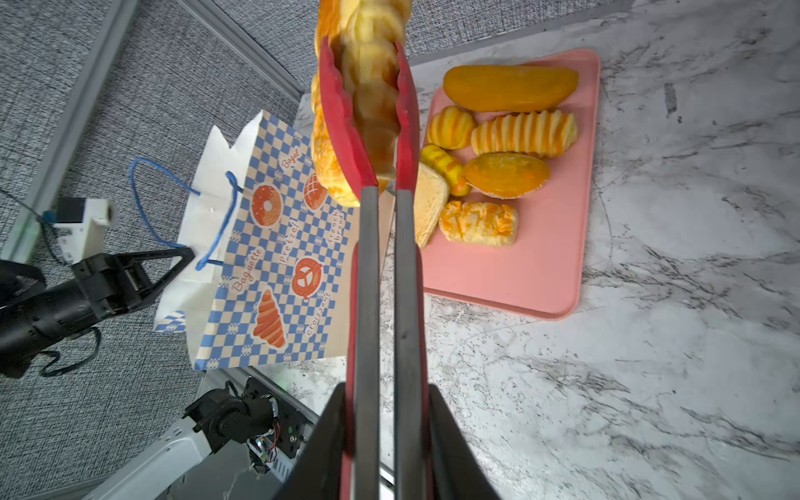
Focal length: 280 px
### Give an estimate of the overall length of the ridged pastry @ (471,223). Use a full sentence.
At full length, the ridged pastry @ (471,223) measures close to 4 in.

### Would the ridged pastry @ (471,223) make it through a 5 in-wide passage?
yep

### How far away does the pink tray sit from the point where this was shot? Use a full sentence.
The pink tray has a depth from the camera of 15 in.

